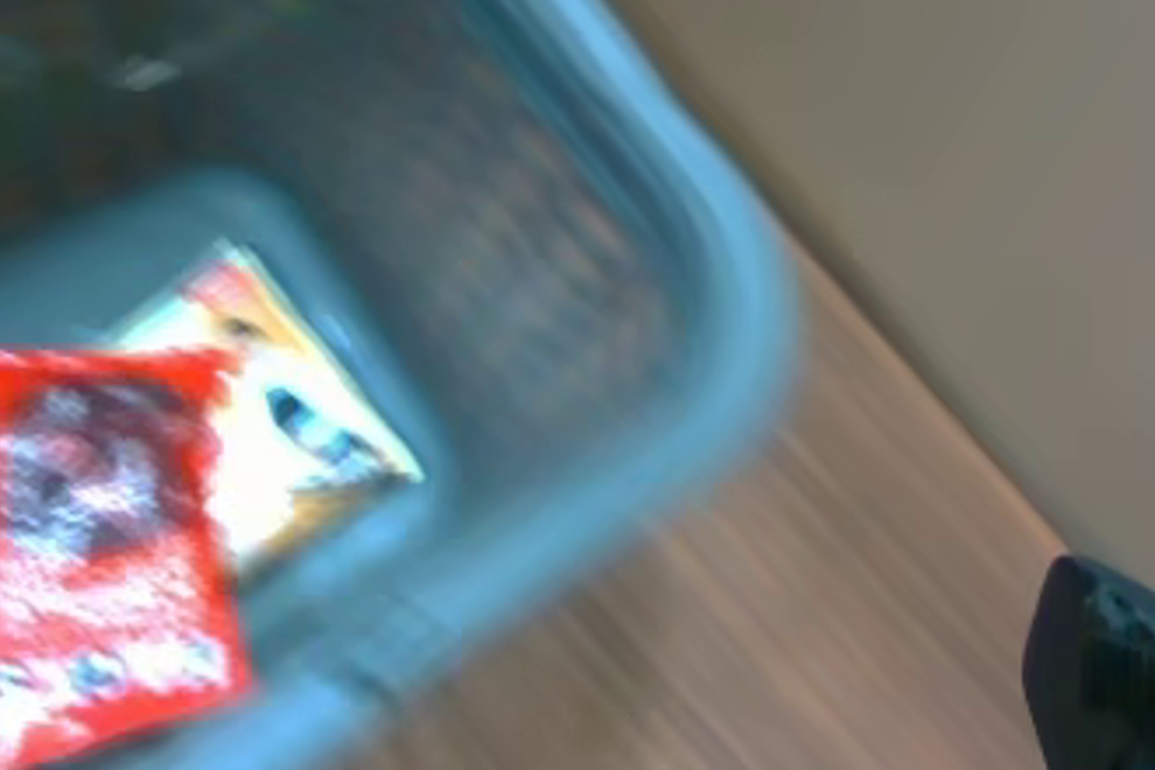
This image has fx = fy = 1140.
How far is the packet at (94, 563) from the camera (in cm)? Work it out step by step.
Real size ≈ 15.1 cm
Opposite edges: (92, 742), (98, 354)
Size in pixels = sqrt((98 - 92)^2 + (742 - 354)^2) = 388 px
Distance from the camera = focal length * real size / size in pixels = 1140 * 15.1 / 388 = 44.4 cm
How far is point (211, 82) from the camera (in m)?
0.529
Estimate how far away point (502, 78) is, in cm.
38.9
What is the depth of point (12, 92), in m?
0.460
